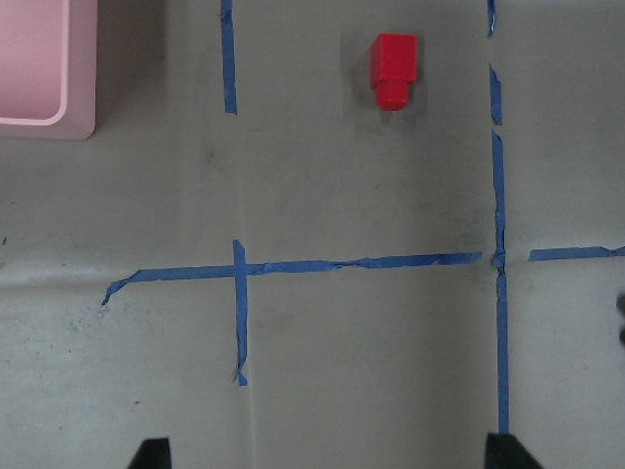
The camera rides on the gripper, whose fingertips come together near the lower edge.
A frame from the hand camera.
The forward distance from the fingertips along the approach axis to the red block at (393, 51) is 11.2 inches.
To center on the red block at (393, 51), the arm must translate right.
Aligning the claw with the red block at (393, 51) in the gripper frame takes 2.9 inches to the right and 7.8 inches up.
